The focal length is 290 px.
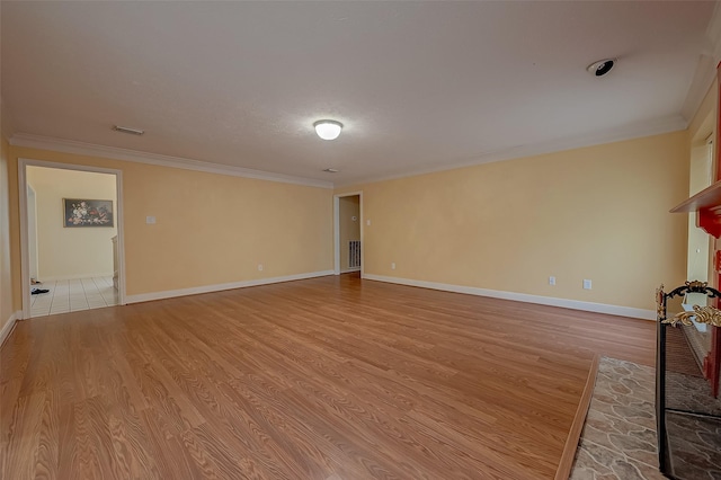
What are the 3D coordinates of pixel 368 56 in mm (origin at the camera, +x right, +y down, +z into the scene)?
(59, -1280, 2053)

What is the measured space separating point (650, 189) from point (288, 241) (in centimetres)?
585

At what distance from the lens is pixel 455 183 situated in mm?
5133

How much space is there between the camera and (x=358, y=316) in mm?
3766

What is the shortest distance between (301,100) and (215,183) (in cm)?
339

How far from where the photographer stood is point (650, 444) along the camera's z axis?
4.88 ft

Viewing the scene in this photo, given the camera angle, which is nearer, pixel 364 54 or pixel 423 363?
pixel 364 54

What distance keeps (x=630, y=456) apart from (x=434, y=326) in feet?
6.45

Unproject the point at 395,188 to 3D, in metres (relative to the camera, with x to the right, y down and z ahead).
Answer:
(0.74, -1.06, 6.09)

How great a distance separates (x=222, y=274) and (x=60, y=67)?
3.86m

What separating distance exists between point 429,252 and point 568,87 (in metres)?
3.42

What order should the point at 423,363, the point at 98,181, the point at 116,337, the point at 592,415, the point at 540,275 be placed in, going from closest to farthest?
the point at 592,415, the point at 423,363, the point at 116,337, the point at 540,275, the point at 98,181

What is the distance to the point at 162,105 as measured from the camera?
280cm

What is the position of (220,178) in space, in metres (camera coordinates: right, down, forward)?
(-2.59, -1.13, 5.41)

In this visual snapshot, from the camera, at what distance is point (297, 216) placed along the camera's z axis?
6625 millimetres

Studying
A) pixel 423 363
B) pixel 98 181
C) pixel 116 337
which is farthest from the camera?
pixel 98 181

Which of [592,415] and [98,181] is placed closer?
[592,415]

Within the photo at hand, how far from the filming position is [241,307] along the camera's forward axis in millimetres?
4254

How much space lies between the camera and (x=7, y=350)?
272 centimetres

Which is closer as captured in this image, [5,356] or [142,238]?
[5,356]

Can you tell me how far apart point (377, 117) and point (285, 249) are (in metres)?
4.04

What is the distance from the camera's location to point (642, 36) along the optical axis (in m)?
1.87

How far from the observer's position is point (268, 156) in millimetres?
4707
